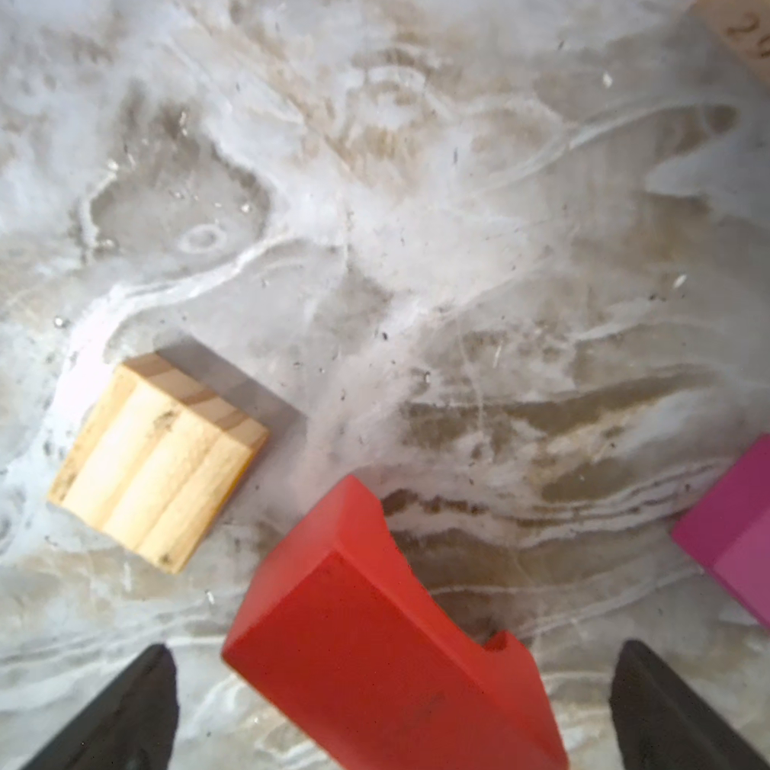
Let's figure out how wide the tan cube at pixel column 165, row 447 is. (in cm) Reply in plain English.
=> The breadth of the tan cube at pixel column 165, row 447 is about 2.9 cm.
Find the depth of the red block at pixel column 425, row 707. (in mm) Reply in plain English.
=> The estimated depth of the red block at pixel column 425, row 707 from the camera is 87 mm.
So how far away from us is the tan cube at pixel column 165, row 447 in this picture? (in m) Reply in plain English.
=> From the viewpoint of this photo, the tan cube at pixel column 165, row 447 is 0.098 m away.
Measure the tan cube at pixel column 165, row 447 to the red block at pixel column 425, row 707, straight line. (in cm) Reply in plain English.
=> The real-world distance between the tan cube at pixel column 165, row 447 and the red block at pixel column 425, row 707 is approximately 6.4 cm.
